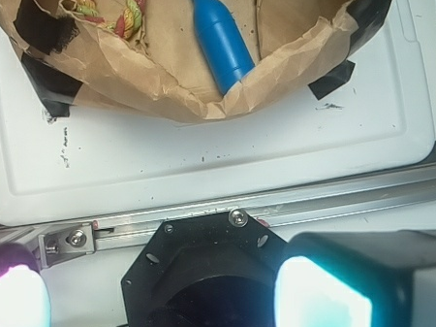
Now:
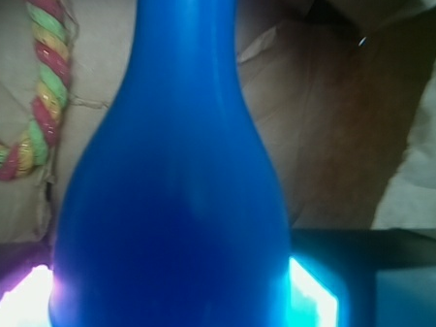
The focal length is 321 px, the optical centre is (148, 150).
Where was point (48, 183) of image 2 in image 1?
[144, 42]
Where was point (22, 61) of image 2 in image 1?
out of view
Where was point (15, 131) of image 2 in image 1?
[118, 12]
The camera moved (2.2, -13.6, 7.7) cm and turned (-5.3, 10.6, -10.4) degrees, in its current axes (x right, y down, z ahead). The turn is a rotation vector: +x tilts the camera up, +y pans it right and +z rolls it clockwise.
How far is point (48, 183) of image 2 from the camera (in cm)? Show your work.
In image 1: (144, 42)
Lens distortion: small
Corrected for the turn = (144, 42) rotated by (5.3, -10.6, 10.4) degrees = (106, 2)
Disparity in y = 2 - 183 = -181 px
Pixels from centre = 2 - 150 = -148 px
Depth = (focal length * move down - pixels from centre * move ahead) / disparity = (321 * (-13.6) - (-148) * 7.7) / (-181) = (-4365.6 - (-1139.6)) / (-181) = -3226 / (-181) = 17.8 cm
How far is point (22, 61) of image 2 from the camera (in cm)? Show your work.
In image 1: out of view, so can't triangulate
Estimated depth ~ 16.8 cm
